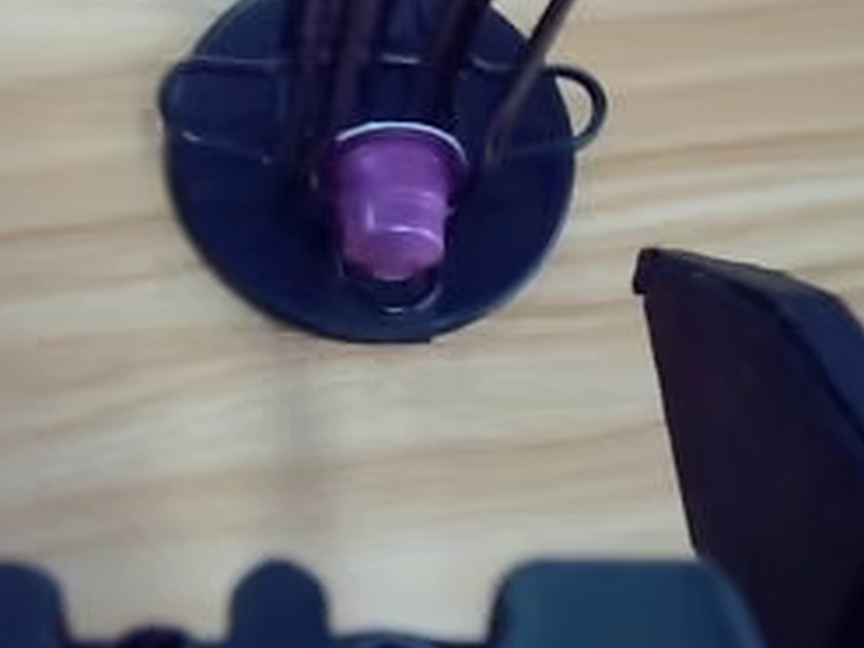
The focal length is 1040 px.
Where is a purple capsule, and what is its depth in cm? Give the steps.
Location: (376, 197)
Edge pixels: (397, 124), (397, 281)
Apparent size = 281 − 124 = 157 px
True size ≈ 3.6 cm
Distance from the camera = focal length × true size / apparent size = 1040 × 3.6 / 157 = 23.8 cm
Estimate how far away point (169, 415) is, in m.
0.259
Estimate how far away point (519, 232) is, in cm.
27.2
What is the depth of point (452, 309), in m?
0.264
